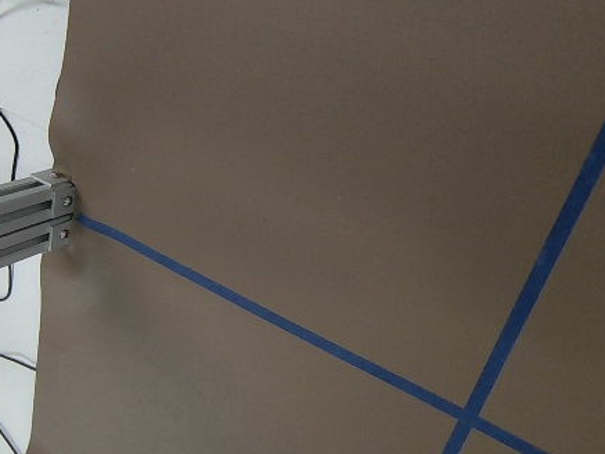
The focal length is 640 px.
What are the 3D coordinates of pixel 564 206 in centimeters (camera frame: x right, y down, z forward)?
(15.0, -1.1, 38.3)

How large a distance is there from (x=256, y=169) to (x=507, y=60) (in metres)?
0.183

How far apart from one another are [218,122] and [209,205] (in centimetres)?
6.6

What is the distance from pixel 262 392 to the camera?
0.523 metres

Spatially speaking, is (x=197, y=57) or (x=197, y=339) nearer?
(x=197, y=57)

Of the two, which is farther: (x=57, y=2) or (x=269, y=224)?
(x=57, y=2)

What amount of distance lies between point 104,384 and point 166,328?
0.378 ft

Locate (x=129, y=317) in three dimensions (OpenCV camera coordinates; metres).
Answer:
(-0.158, 0.083, 0.569)

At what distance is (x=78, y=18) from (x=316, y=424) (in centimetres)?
37.6

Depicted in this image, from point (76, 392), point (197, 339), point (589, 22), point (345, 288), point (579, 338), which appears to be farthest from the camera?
point (76, 392)

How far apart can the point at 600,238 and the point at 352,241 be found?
0.152 meters

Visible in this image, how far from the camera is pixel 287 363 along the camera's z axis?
503 mm

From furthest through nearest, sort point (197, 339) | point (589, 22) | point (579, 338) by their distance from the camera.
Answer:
1. point (197, 339)
2. point (579, 338)
3. point (589, 22)

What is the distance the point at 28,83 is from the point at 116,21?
26.4cm

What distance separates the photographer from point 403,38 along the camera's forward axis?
15.66 inches

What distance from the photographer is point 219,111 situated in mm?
469

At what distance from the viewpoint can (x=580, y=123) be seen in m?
0.368

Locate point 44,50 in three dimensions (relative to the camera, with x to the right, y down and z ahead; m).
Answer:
(-0.276, -0.190, 0.671)

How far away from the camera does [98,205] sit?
0.548m

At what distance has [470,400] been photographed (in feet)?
1.451

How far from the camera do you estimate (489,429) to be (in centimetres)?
44.1

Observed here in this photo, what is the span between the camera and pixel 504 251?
0.405 metres
